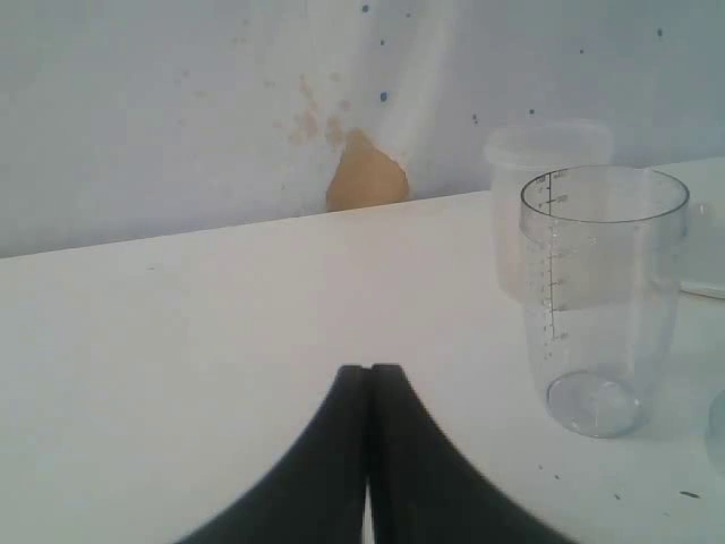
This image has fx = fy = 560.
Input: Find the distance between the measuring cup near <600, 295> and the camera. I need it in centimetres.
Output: 29 cm
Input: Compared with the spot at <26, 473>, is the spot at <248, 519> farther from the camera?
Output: no
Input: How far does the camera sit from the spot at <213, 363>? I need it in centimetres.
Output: 46 cm
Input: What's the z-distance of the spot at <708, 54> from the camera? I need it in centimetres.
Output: 67 cm
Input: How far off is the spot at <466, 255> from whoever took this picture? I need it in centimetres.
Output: 57 cm
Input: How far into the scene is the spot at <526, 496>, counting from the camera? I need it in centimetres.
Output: 32 cm
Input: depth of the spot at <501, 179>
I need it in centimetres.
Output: 44 cm
